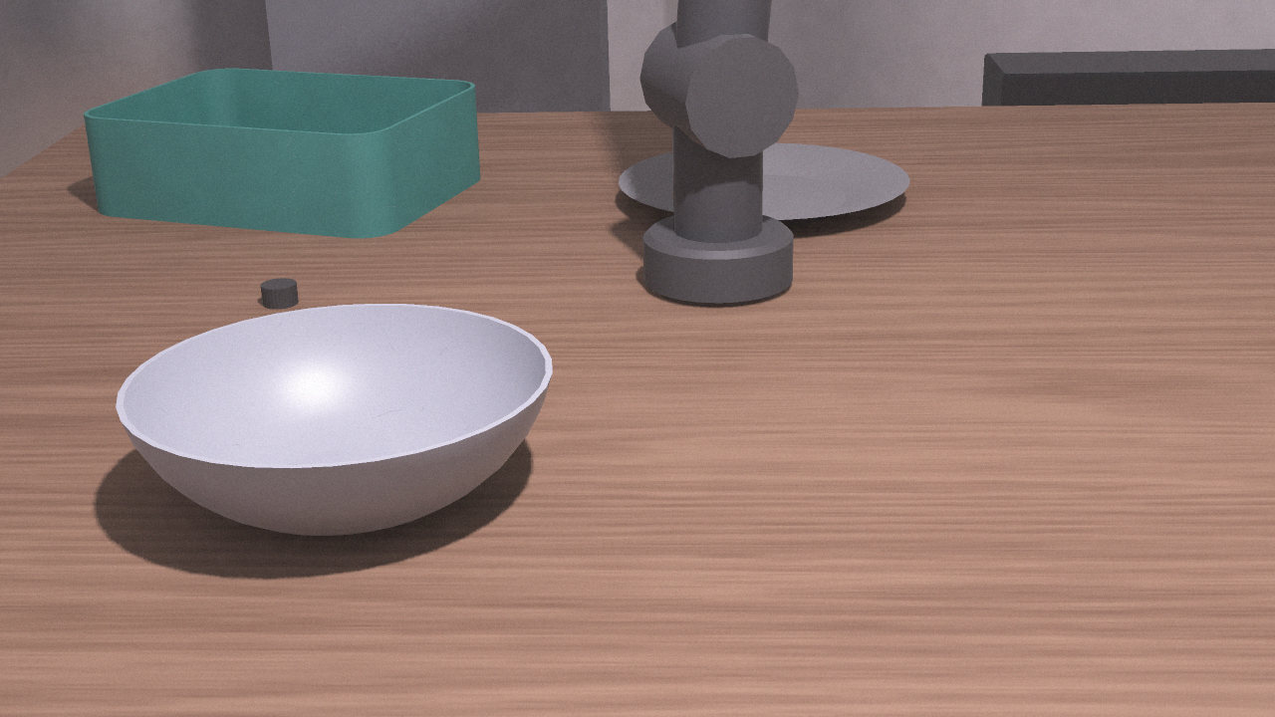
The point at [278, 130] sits 1.09 metres from the camera.
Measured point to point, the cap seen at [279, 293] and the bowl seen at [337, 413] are 0.20 metres apart.
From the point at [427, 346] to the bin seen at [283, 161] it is 0.35 metres.
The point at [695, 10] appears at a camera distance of 0.91 metres.
